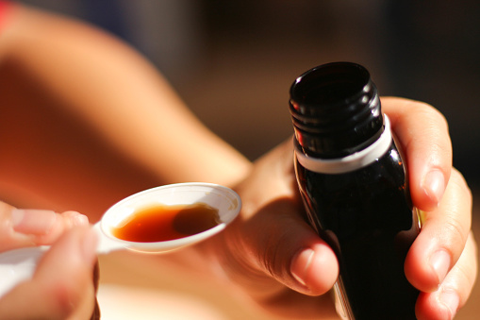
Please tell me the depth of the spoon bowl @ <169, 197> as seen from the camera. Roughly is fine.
From where the picture was taken, the spoon bowl @ <169, 197> is about 24 cm away.
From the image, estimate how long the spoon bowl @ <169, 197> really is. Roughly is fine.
The overall length of the spoon bowl @ <169, 197> works out to 4 cm.
